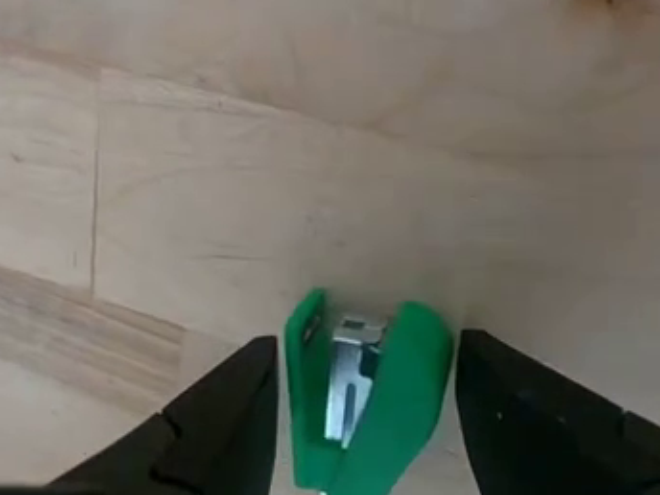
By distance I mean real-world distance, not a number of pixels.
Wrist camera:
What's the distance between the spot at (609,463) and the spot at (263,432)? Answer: 45mm.
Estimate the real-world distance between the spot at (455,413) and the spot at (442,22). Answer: 64mm.
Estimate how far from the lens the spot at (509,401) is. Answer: 83mm.
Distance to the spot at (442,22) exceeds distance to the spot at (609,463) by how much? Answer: 23mm.
